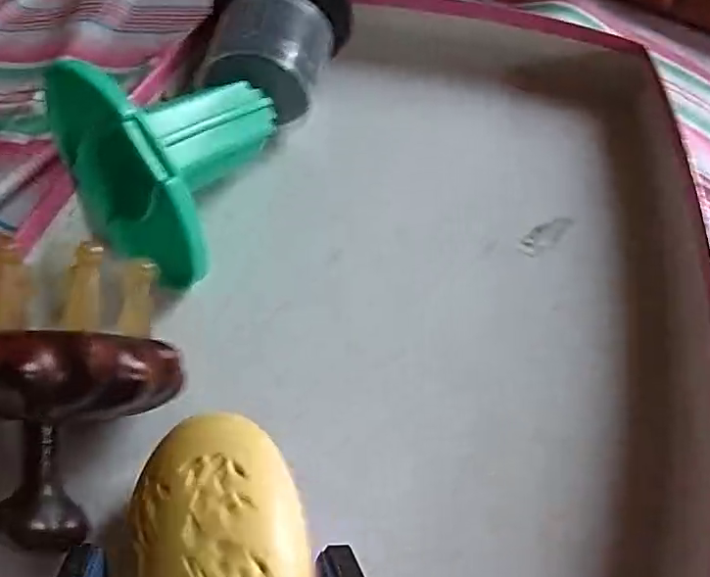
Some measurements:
distance camera to the point at (122, 448) = 14.1 cm.
the tray at (505, 305) depth value = 17.2 cm.
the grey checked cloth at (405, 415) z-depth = Not in this picture.
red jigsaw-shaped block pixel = Not in the image.
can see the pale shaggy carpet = No.
depth at the point at (674, 139) = 18.9 cm.
